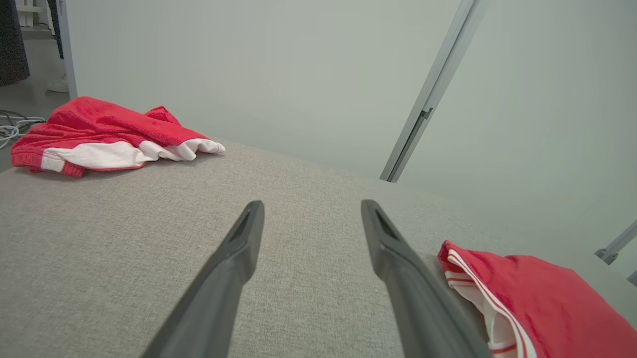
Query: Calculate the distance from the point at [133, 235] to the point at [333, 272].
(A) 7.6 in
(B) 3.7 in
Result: (A)
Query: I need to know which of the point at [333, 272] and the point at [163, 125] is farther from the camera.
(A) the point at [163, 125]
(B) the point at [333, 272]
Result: (A)
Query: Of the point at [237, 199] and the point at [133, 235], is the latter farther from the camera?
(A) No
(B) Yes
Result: (A)
